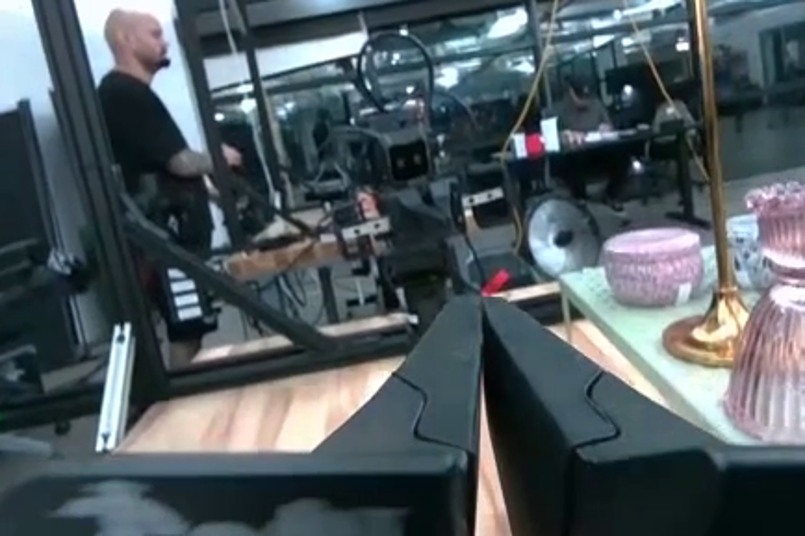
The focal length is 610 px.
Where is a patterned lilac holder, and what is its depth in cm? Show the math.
Position in the image: (651, 260)
Edges: (603, 268), (702, 268)
Span in the image = 702 - 603 = 99 px
Real span ≈ 6.0 cm
Depth = focal length * real span / span in the image = 610 * 6.0 / 99 = 37.0 cm
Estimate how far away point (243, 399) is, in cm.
70.8
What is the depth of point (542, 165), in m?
3.793
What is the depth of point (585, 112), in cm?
383.5
